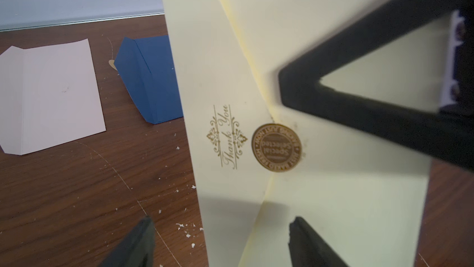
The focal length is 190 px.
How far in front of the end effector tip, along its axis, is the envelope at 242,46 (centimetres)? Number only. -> 3.0
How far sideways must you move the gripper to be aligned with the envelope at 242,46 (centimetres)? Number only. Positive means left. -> -1.0
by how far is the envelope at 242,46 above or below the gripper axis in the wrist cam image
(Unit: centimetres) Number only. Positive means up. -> +7.4
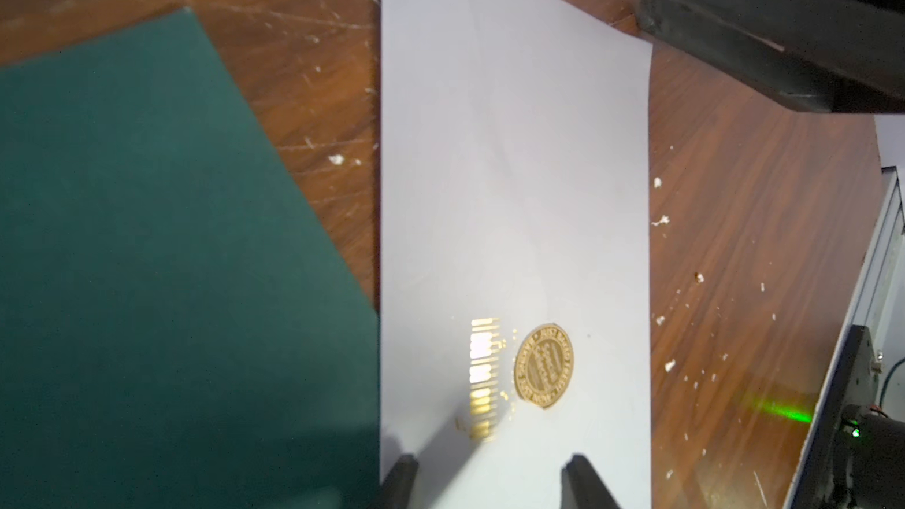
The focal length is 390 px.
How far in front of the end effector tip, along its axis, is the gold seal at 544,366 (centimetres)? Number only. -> 2.9
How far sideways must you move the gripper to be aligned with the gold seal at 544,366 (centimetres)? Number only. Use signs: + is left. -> -1.8
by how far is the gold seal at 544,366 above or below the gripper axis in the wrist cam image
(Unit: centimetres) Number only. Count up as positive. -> +0.2
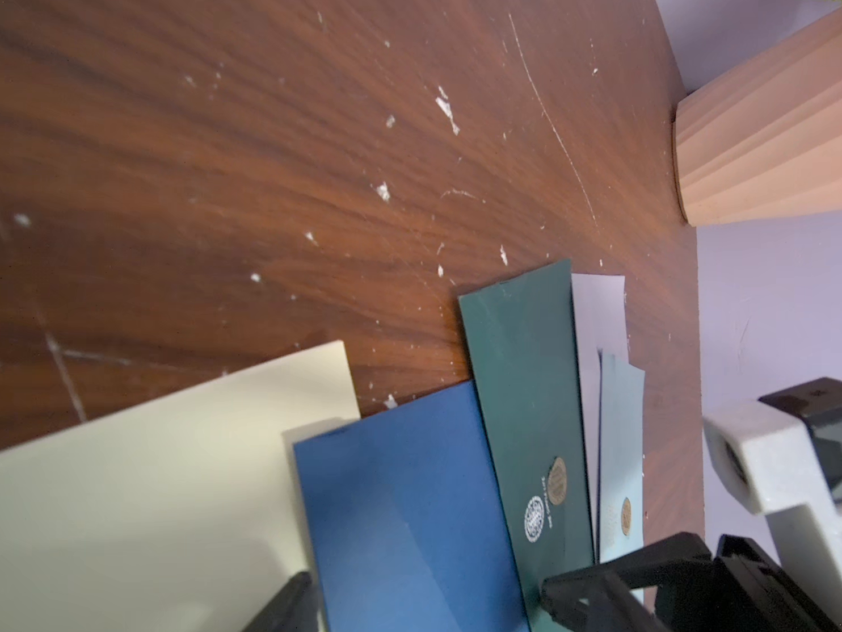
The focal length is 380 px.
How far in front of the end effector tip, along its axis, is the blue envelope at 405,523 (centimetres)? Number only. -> 2.8
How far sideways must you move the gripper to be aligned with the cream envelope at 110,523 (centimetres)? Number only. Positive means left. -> +6.4
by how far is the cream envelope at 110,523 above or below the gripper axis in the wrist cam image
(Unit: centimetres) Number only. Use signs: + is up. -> +3.1
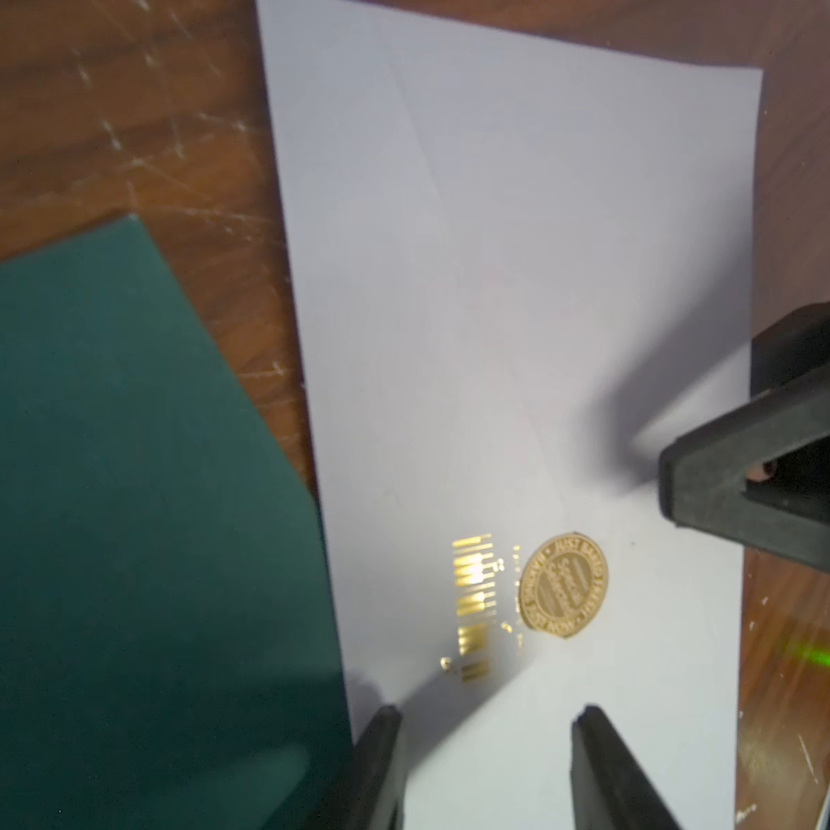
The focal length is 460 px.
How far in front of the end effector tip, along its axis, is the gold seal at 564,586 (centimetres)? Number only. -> 2.9
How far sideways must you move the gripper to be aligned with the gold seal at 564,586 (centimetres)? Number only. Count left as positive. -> -2.1
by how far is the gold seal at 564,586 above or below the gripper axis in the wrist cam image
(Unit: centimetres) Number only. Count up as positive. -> +0.6
